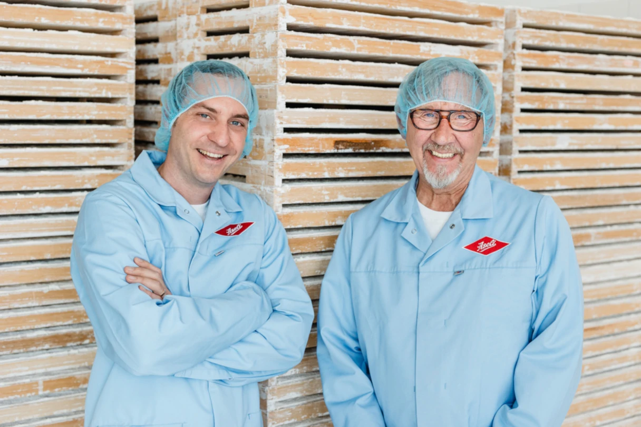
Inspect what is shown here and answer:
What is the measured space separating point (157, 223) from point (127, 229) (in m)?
0.14

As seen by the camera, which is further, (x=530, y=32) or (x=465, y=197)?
(x=530, y=32)

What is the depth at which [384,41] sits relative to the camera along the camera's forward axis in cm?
291

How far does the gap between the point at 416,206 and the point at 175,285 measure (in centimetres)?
89

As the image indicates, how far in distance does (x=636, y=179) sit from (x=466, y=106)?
159 cm

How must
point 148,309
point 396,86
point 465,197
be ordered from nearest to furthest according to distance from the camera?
point 148,309 < point 465,197 < point 396,86

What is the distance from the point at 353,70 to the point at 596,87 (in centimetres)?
135

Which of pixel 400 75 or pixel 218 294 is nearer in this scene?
pixel 218 294

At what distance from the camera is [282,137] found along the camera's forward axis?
2.74m

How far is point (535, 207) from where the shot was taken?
248cm

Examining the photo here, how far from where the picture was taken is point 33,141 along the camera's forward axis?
2725 mm

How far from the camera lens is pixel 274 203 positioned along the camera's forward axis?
2.75m

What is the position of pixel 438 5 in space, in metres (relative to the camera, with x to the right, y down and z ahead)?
(0.49, -0.86, 3.02)

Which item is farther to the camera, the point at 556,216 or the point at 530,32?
the point at 530,32

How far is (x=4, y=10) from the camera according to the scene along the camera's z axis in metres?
2.62

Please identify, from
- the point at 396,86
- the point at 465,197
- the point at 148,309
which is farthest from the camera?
the point at 396,86

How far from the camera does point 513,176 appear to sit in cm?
334

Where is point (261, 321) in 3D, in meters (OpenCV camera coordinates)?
(-0.20, 0.36, 2.42)

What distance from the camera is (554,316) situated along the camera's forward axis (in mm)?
2393

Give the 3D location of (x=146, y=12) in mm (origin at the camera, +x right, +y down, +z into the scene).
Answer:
(-802, -925, 3369)

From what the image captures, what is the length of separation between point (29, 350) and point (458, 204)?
1.70 m

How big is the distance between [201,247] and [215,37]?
3.22 ft

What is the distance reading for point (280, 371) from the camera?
8.22 ft
